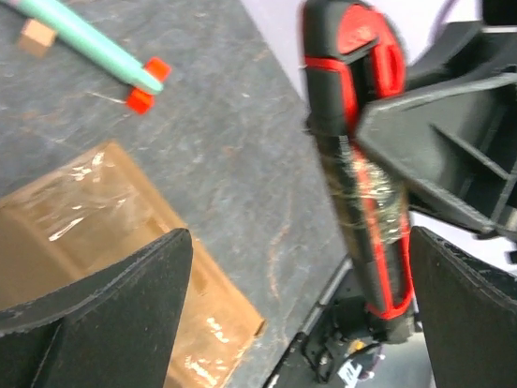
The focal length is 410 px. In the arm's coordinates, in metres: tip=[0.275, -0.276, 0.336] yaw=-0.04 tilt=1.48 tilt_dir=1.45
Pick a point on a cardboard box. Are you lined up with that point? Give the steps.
Cardboard box: pixel (91, 212)
Spot straight below the gripper: (32, 351)
Gap right in the picture ≈ -0.038 m (measured in the arm's xy plane; from this camera angle, the point appears right of the landing spot)
Gap up in the picture ≈ 0.047 m
Picture right, in the arm's axes = (cos(yaw), sin(yaw)) = (cos(-0.04), sin(-0.04)) = (0.999, -0.040)
Picture up, in the arm's axes = (-sin(yaw), cos(yaw)) = (0.040, 0.999)
Move = gap right × picture right + gap up × picture up = -0.038 × (0.999, -0.040) + 0.047 × (0.040, 0.999) = (-0.036, 0.048) m
Target = tip + move = (0.275, -0.276) + (-0.036, 0.048) = (0.239, -0.228) m
Length of the move = √((-0.036)² + 0.048²) = 0.060 m
Lined up (within 0.02 m)? 0.060 ≥ 0.02, so no
